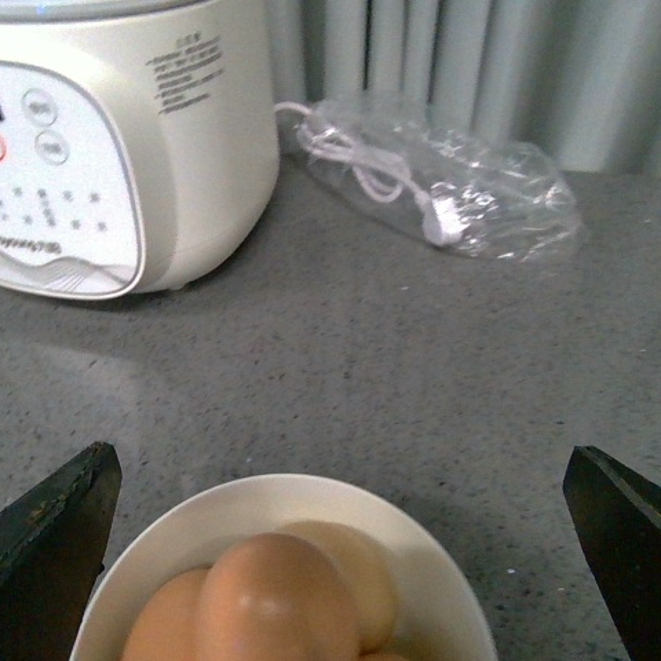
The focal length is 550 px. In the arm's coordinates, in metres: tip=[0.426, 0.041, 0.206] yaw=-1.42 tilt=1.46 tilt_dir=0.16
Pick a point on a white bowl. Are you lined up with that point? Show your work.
White bowl: pixel (442, 625)
Going straight down, the gripper lands at: (335, 593)
Gap right in the picture ≈ 0.034 m
Gap up in the picture ≈ 0.014 m (as if seen from straight overhead; perspective puts the point's pixel below the landing spot)
Picture right, in the arm's axes = (cos(yaw), sin(yaw)) = (cos(-1.42), sin(-1.42)) = (0.150, -0.989)
Picture up, in the arm's axes = (-sin(yaw), cos(yaw)) = (0.989, 0.150)
Move = gap right * picture right + gap up * picture up = 0.034 * (0.150, -0.989) + 0.014 * (0.989, 0.150) = (0.019, -0.032) m
New position = tip + move = (0.426, 0.041) + (0.019, -0.032) = (0.445, 0.009) m
Length of the move = sqrt(0.019^2 + (-0.032)^2) = 0.037 m
Lined up (within 0.02 m)? 0.037 >= 0.02, so no
